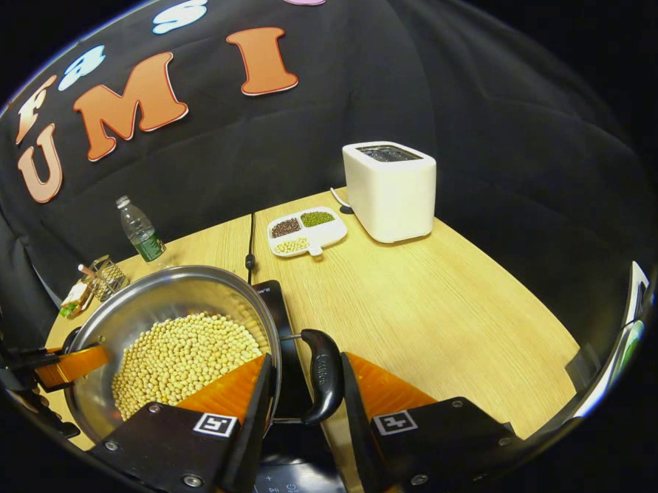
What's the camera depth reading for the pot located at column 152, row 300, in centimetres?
Looks like 21.0 cm.
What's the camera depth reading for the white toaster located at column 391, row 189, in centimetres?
Looks like 32.6 cm.
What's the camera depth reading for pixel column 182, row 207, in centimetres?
Looks like 59.7 cm.
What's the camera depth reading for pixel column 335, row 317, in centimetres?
Looks like 29.3 cm.
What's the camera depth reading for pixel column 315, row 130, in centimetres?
Looks like 60.5 cm.
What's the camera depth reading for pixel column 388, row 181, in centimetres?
Looks like 32.0 cm.
